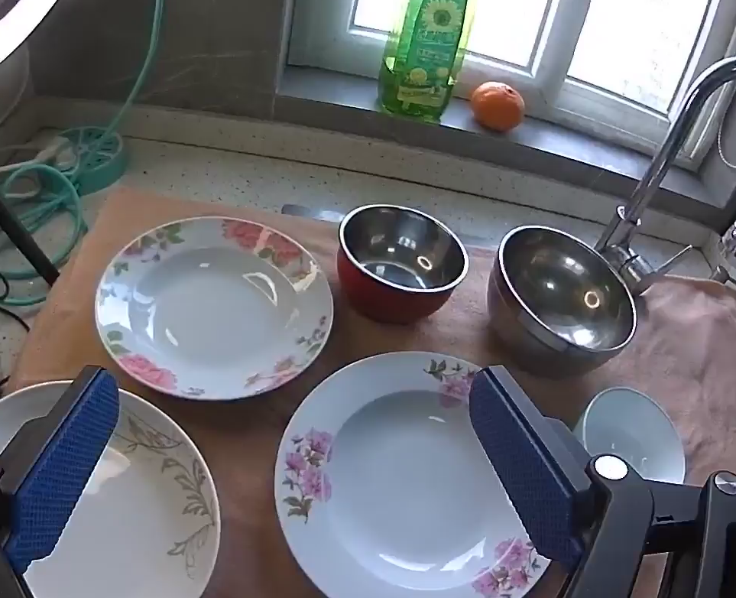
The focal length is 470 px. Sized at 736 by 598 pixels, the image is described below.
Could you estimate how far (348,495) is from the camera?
0.29m

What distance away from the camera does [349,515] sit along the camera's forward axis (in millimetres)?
279

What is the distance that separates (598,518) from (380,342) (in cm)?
31.7

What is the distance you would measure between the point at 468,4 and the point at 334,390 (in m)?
0.44

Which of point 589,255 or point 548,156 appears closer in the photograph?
point 589,255

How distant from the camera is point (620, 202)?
0.65 metres

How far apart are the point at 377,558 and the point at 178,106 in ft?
1.83

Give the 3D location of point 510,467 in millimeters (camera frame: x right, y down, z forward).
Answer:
(31, 37, 94)

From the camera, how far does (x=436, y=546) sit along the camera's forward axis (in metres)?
0.28

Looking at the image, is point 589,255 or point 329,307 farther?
point 589,255

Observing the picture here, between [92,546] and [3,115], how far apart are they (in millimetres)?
531

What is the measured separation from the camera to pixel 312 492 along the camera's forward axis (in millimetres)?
271

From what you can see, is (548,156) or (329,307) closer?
(329,307)

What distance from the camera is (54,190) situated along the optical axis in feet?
1.44

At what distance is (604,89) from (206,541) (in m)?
0.86

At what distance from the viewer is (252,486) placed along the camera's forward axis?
0.931 feet

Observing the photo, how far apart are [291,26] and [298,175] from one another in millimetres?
218

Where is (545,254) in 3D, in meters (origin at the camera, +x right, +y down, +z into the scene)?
(0.170, -0.038, 0.426)

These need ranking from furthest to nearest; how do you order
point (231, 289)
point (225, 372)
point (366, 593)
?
point (231, 289) > point (225, 372) > point (366, 593)

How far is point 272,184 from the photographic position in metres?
0.55

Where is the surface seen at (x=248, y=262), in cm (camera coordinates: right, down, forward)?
(-10.2, -3.0, 39.0)

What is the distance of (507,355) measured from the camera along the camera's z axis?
0.40 metres

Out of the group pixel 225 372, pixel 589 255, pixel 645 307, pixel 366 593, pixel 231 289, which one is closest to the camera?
pixel 366 593
